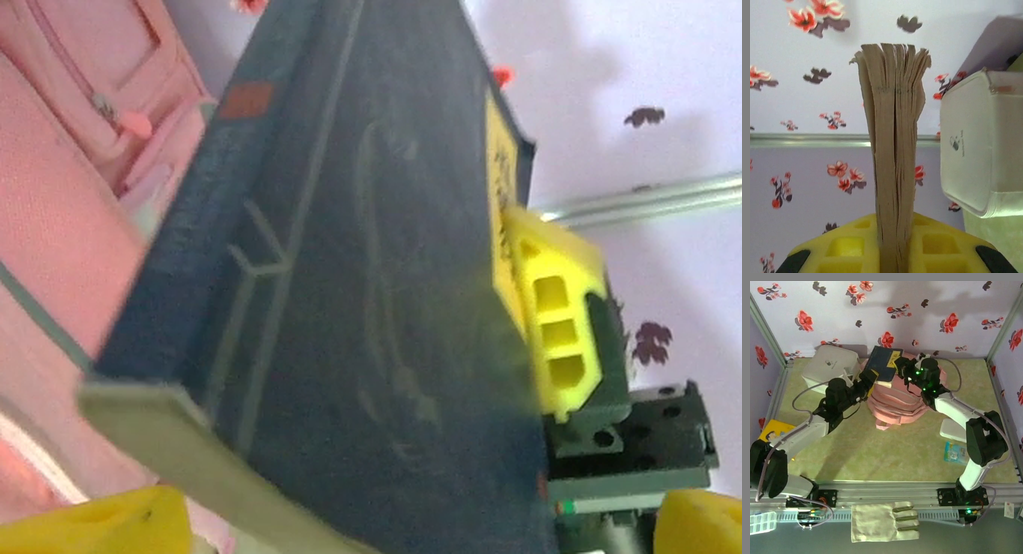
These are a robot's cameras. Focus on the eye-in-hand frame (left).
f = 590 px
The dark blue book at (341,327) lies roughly 0.038 m from the fingertips.
